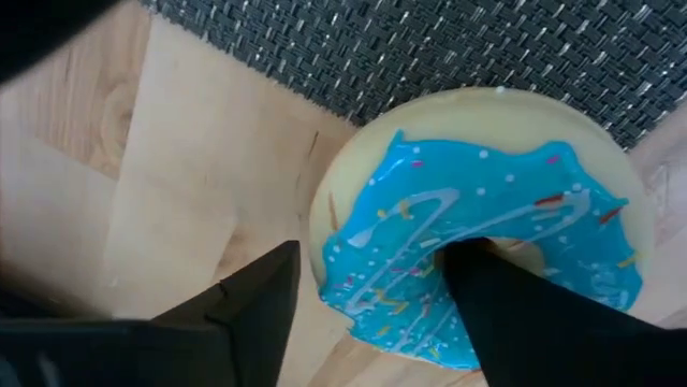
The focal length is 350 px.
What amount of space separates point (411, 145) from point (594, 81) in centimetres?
5.0

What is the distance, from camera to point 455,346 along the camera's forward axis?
0.106 m

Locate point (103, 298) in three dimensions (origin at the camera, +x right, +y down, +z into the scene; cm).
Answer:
(-11.6, 4.8, 16.5)

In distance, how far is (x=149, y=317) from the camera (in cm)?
16.6

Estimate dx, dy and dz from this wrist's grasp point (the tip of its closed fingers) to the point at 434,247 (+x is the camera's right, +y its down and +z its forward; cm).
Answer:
(1.1, -0.7, -2.5)

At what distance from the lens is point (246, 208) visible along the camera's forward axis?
122 millimetres

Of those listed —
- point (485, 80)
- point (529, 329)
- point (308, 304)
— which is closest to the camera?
point (529, 329)

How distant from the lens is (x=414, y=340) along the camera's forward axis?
106 mm

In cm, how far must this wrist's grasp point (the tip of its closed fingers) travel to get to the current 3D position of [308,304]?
4.7

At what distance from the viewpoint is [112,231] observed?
141 mm

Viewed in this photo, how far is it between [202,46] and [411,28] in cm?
5.8

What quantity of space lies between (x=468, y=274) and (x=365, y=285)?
0.027m

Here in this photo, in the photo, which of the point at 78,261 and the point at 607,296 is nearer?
the point at 607,296

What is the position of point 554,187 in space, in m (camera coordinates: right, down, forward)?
(0.043, -0.002, 0.071)

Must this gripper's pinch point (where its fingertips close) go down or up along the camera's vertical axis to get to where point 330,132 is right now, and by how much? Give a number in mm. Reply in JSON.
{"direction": "up", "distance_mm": 38}

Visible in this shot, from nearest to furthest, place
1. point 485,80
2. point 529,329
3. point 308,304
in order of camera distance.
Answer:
point 529,329 → point 485,80 → point 308,304

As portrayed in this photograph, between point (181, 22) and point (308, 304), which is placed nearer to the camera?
point (181, 22)

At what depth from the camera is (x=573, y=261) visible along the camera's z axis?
79mm

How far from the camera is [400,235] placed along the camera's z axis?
0.083 m

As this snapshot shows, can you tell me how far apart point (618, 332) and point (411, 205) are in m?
0.042

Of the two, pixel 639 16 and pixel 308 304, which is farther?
pixel 308 304

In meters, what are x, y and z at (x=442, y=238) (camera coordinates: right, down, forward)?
(0.023, 0.010, 0.081)

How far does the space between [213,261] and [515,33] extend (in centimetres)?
12.7

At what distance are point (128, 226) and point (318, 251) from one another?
0.298ft

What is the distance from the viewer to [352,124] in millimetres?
100

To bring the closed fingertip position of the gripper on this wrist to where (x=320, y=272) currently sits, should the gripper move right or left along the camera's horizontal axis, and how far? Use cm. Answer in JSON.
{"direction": "left", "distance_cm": 1.7}

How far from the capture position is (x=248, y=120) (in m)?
0.105
